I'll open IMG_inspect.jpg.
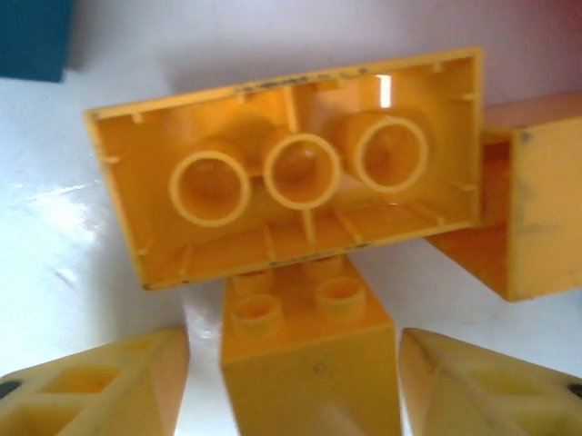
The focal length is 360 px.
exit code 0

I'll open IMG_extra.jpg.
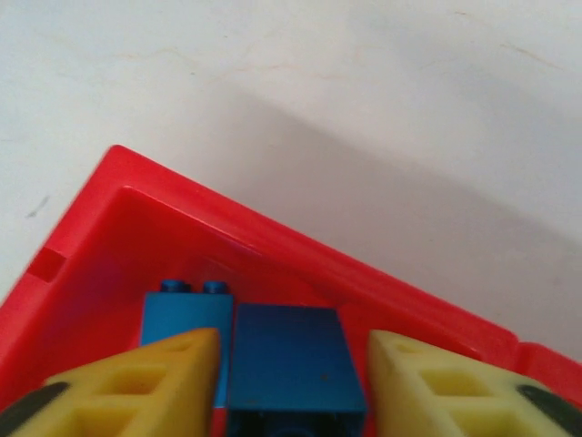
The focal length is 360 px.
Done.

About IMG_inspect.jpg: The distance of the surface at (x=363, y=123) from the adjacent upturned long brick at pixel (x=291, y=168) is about 1.7cm.
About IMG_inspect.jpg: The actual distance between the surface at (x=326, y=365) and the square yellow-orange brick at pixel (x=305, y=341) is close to 0.6cm.
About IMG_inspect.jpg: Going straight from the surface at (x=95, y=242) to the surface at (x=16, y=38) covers 4.3cm.
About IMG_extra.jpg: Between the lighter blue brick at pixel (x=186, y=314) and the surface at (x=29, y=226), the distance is 9.6cm.
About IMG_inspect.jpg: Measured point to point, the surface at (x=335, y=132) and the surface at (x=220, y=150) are 2.4cm apart.
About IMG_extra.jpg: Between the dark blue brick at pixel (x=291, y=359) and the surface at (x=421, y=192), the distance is 12.9cm.
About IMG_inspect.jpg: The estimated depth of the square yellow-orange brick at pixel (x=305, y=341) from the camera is 6.3cm.
